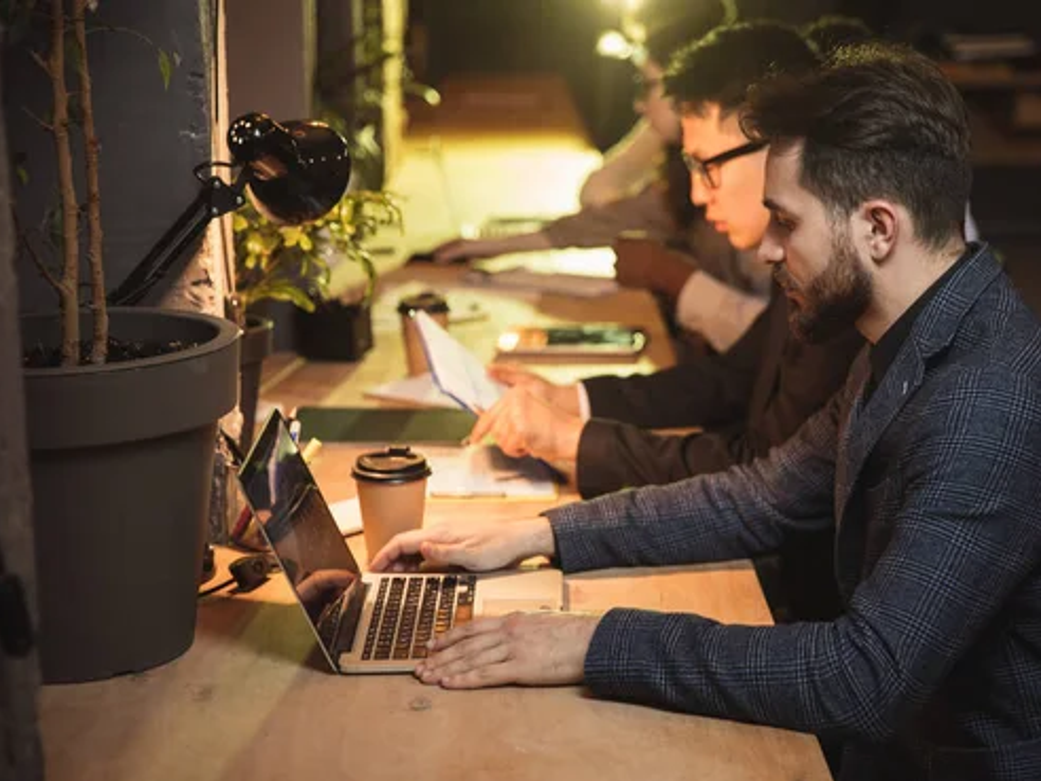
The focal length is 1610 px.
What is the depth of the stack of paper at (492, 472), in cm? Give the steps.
Edge pixels: (428, 480), (557, 483)
Physical size ≈ 19.1 cm
Size in pixels = √((557 − 428)² + (483 − 480)²) = 129 px
Distance = focal length × physical size / size in pixels = 1610 × 19.1 / 129 = 238.4 cm
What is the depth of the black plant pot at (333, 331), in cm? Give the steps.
Edge pixels: (293, 332), (373, 332)
Physical size ≈ 15.5 cm
Size in pixels = 373 − 293 = 80 px
Distance = focal length × physical size / size in pixels = 1610 × 15.5 / 80 = 311.9 cm
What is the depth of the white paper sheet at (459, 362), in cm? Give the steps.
Edge pixels: (411, 316), (500, 397)
Physical size ≈ 18.7 cm
Size in pixels = √((500 − 411)² + (397 − 316)²) = 120 px
Distance = focal length × physical size / size in pixels = 1610 × 18.7 / 120 = 250.9 cm
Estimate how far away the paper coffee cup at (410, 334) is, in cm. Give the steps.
Edge pixels: (414, 294), (426, 372)
Physical size ≈ 15.1 cm
Size in pixels = √((426 − 414)² + (372 − 294)²) = 79 px
Distance = focal length × physical size / size in pixels = 1610 × 15.1 / 79 = 307.7 cm
